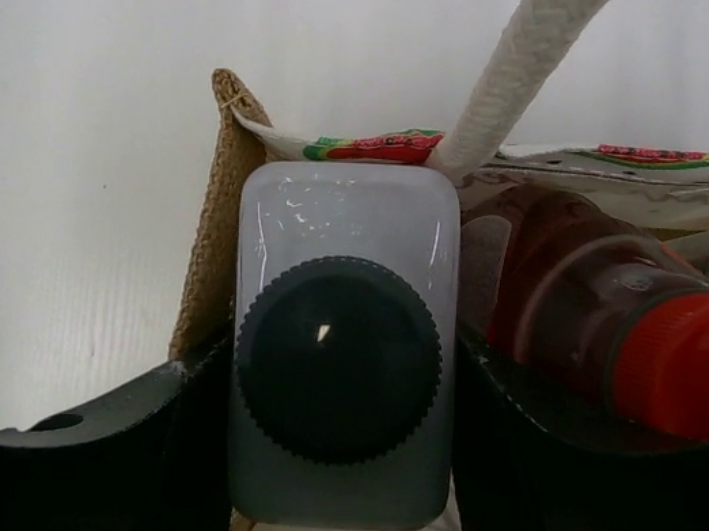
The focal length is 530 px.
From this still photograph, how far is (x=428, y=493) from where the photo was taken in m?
0.11

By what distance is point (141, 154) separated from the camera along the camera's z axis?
26.7cm

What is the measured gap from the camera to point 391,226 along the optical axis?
107 millimetres

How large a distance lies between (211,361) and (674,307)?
0.277 feet

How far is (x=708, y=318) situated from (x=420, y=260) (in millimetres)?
50

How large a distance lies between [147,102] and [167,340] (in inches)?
4.75

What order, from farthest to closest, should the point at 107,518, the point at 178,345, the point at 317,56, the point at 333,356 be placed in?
the point at 317,56 > the point at 178,345 > the point at 333,356 > the point at 107,518

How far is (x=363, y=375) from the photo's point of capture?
0.319ft

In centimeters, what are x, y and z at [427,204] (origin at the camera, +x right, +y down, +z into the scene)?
(1.5, -1.2, 10.8)

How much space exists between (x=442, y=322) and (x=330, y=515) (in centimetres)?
4.4

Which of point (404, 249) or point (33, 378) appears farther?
point (33, 378)

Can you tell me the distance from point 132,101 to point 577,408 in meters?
0.26

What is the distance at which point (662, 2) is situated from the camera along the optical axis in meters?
0.26

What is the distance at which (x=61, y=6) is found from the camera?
269 mm

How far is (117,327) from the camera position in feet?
0.87

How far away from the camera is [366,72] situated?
265mm

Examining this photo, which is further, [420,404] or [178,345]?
[178,345]

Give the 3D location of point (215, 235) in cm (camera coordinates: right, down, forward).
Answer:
(-3.1, -0.7, 11.7)

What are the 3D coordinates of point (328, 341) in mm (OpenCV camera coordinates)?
(-5, 14, 98)

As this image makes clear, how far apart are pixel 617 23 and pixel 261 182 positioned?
9.52 inches

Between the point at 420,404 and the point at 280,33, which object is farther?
the point at 280,33

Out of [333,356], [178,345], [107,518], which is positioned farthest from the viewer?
[178,345]

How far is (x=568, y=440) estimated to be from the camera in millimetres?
66
